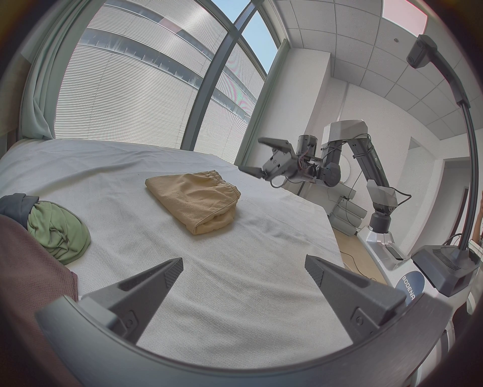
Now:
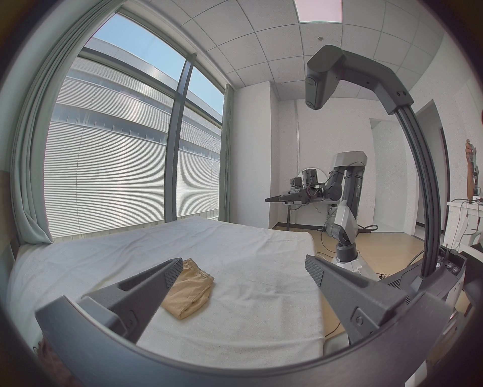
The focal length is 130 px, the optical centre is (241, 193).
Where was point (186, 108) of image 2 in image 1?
[237, 46]
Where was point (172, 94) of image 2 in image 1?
[228, 25]
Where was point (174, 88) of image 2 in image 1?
[232, 21]
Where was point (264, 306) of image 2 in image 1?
[295, 248]
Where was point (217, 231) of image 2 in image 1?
[236, 171]
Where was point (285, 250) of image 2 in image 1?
[305, 210]
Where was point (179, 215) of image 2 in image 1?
[196, 148]
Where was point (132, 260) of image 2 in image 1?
[140, 163]
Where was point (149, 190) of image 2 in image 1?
[174, 111]
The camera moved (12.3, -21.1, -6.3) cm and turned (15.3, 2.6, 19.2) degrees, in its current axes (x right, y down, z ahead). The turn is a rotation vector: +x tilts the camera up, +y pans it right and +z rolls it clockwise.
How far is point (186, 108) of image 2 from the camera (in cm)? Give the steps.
Match in image 1: (237, 46)
Lens distortion: too large to triangulate
Depth ≈ 161.7 cm
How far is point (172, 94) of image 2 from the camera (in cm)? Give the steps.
Match in image 1: (228, 25)
Lens distortion: too large to triangulate
Depth ≈ 135.3 cm
